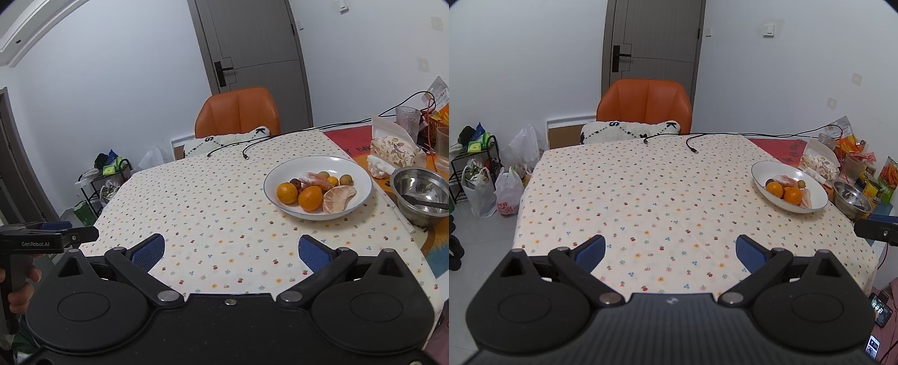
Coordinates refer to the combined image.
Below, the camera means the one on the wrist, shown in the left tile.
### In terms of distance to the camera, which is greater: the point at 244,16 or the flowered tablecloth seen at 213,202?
the point at 244,16

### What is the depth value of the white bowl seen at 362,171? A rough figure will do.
355 mm

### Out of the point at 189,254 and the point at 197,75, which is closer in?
the point at 189,254

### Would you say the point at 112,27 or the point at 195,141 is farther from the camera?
the point at 112,27

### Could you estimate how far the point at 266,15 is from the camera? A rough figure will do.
1398 mm

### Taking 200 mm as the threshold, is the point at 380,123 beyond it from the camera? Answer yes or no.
yes

